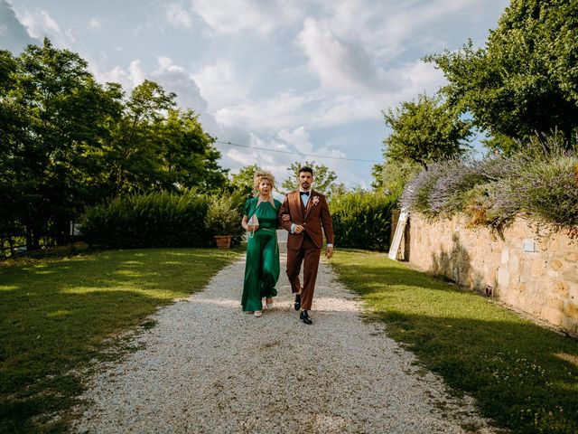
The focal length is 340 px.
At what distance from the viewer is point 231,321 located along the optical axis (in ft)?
16.3

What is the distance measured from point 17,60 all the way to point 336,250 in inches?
699

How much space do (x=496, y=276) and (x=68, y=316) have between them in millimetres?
7706

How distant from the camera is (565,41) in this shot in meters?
10.6

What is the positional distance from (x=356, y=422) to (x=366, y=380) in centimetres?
72

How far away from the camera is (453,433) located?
2.44m

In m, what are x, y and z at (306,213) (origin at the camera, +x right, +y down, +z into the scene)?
(0.27, -0.05, 5.24)

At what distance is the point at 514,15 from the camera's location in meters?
13.8

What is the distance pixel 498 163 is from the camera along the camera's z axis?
25.6 ft

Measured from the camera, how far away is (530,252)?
19.3 feet

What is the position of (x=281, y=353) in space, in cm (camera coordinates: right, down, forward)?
(-9, 152, 382)

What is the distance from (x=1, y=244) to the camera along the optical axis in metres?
15.4

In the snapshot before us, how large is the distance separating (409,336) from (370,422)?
2.09 metres

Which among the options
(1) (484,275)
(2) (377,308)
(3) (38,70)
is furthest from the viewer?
(3) (38,70)

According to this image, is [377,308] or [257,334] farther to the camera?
[377,308]

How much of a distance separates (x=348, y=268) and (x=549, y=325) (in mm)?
5622

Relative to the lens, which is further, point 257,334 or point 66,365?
point 257,334

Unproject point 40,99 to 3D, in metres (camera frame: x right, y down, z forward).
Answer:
(-12.17, -5.77, 16.69)

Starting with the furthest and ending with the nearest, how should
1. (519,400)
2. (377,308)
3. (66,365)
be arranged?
(377,308)
(66,365)
(519,400)

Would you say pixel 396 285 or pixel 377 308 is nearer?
pixel 377 308

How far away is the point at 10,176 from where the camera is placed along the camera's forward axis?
12414 mm

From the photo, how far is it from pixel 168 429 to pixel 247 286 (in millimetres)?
2933

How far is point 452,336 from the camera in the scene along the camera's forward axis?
4.41 m
